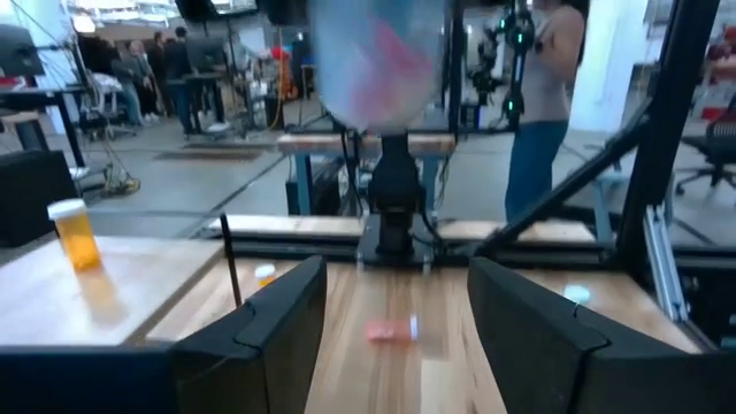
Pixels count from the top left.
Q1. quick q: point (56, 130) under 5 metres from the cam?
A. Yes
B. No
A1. A. Yes

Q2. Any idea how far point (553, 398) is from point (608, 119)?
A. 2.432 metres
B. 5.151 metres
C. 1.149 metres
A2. B. 5.151 metres

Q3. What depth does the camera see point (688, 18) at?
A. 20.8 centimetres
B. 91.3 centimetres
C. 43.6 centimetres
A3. C. 43.6 centimetres

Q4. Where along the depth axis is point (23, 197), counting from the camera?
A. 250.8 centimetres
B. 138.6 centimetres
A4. A. 250.8 centimetres

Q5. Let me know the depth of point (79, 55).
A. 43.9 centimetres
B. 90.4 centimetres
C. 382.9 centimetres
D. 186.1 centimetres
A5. C. 382.9 centimetres

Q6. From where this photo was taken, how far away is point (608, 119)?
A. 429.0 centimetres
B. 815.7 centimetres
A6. A. 429.0 centimetres

